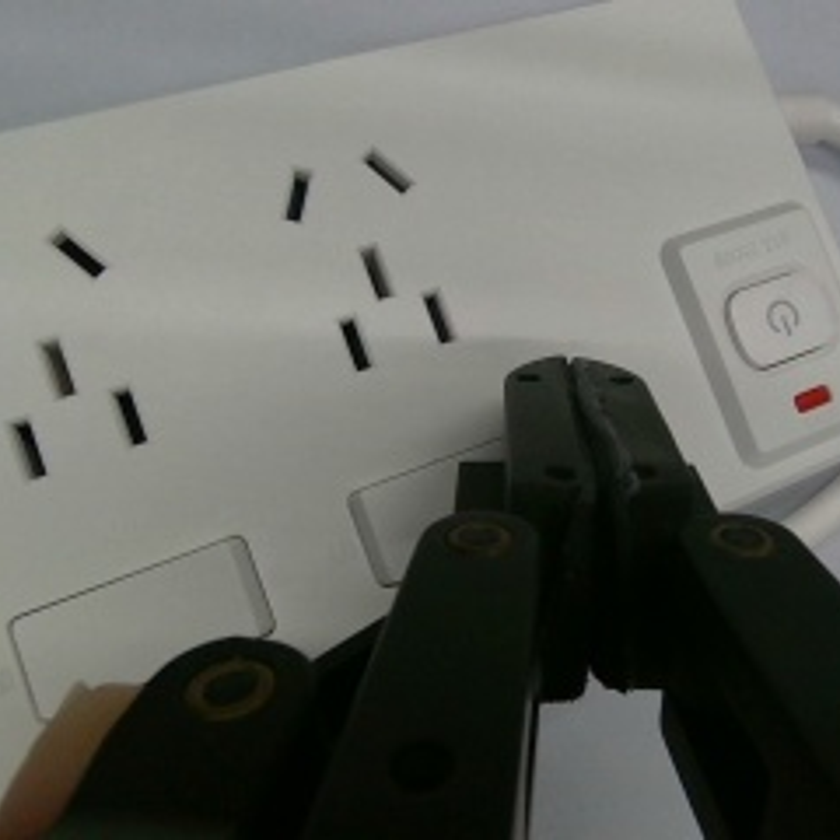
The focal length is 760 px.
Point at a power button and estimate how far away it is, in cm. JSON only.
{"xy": [778, 309], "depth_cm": 12.1}
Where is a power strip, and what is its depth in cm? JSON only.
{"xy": [162, 320], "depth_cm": 10.3}
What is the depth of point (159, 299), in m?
0.103
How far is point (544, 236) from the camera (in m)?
0.117
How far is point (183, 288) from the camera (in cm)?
10.4
